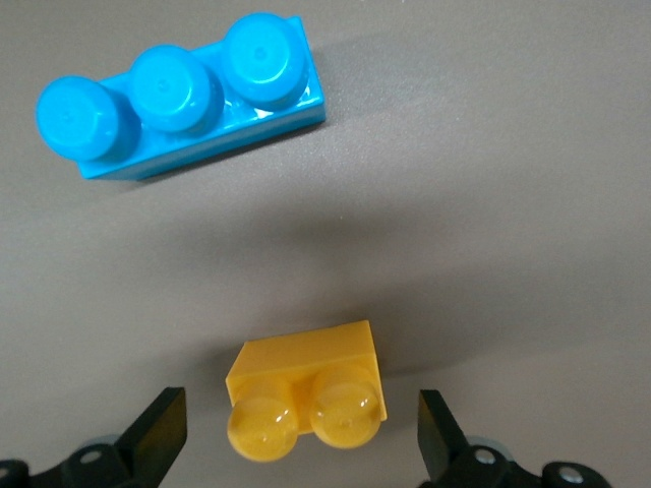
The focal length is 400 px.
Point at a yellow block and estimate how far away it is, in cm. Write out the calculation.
Pixel: (303, 381)
Endpoints: (233, 406), (379, 380)
Apparent span = √((379 − 233)² + (406 − 380)²) = 148 px
Real span ≈ 5.7 cm
Depth = focal length × real span ÷ apparent span = 400 × 5.7 ÷ 148 = 15.4 cm
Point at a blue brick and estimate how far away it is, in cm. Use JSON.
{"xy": [184, 107], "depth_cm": 12.3}
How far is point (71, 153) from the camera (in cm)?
12.6
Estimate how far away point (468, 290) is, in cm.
18.9
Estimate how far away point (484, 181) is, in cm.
18.0
